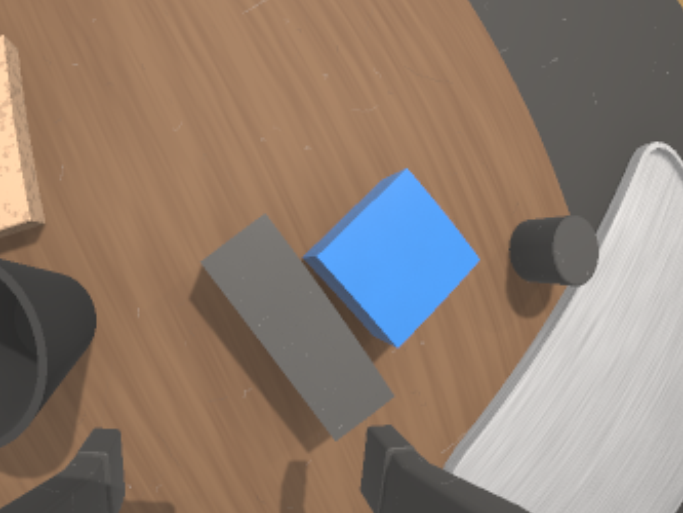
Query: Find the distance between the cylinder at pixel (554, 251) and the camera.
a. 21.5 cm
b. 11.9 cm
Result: a.
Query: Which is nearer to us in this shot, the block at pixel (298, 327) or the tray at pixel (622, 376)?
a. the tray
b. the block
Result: b.
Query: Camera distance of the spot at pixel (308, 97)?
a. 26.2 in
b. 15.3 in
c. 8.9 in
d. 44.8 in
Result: c.
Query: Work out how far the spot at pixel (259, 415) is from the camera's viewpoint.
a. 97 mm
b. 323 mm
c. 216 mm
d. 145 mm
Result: c.
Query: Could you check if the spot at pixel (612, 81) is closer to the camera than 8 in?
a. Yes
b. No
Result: b.
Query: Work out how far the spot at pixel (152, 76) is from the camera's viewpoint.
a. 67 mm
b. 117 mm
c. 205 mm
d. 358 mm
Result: c.
